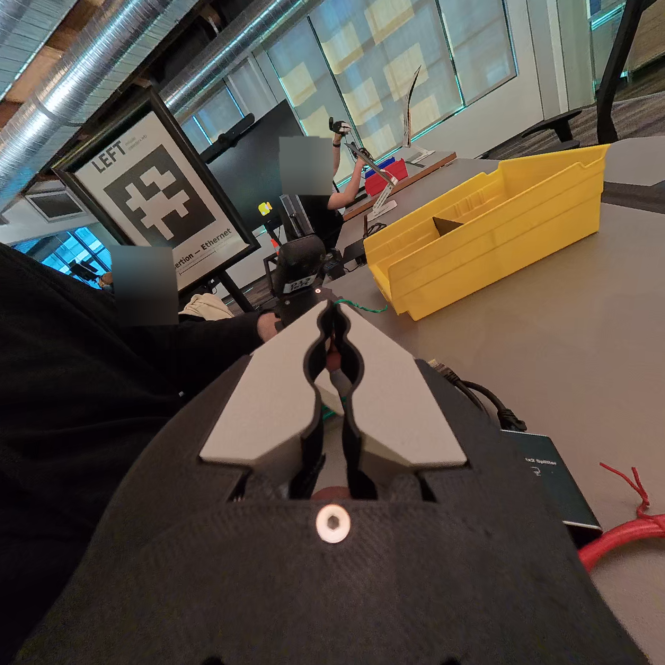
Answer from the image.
[request] Determine whether the spot at (542, 476) is positioned at a distance of less than 30 cm from the camera.
[reply] Yes
[request] Determine whether the spot at (198, 445) is positioned at a distance of less than 8 cm from the camera.
[reply] Yes
[request] Determine whether the spot at (628, 216) is positioned at a distance of less than 75 cm from the camera.
[reply] Yes
[request] Determine whether the spot at (82, 222) is positioned at a distance of less than 1000 cm from the camera.
[reply] Yes
[request] Determine whether the spot at (62, 514) is positioned at a distance of less than 40 cm from the camera.
[reply] Yes
